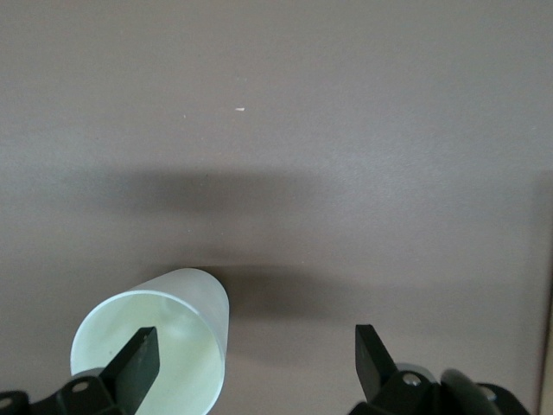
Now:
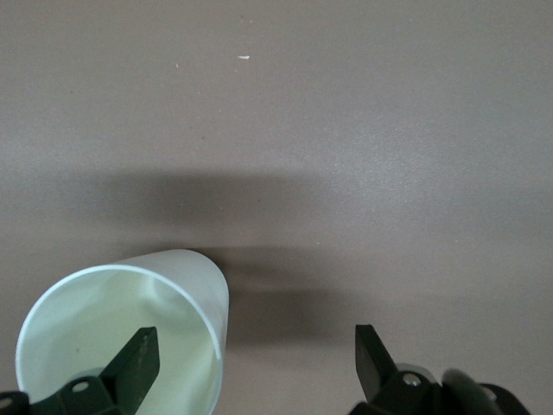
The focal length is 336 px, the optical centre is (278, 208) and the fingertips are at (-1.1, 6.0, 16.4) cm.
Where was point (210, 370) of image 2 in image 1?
[211, 371]
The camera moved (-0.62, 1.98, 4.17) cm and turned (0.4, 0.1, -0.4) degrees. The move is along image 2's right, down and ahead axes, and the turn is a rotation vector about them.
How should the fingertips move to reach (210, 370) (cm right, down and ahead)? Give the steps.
Same point in image 1: (211, 371)
Lens distortion: small
Without the rotation = (211, 371) rotated by (-0.4, -0.1, 0.4) degrees = (209, 373)
Shift in y = 373 − 370 = 3 px, too small to triangulate
Depth by eye ≈ 15.0 cm
Right of the camera = (x − centre x) × depth / focal length = (210 − 278) × 15.0 / 336 = -3.0 cm
Down from the camera = (y − centre y) × depth / focal length = (370 − 208) × 15.0 / 336 = 7.2 cm
Offset = (right, down, depth) − fingertips = (-3.0, 7.2, 15.0) − (-1.1, 6.0, 16.4) = (-1.9, 1.2, -1.4) cm
If I closed now, would that point be between the fingertips? maybe
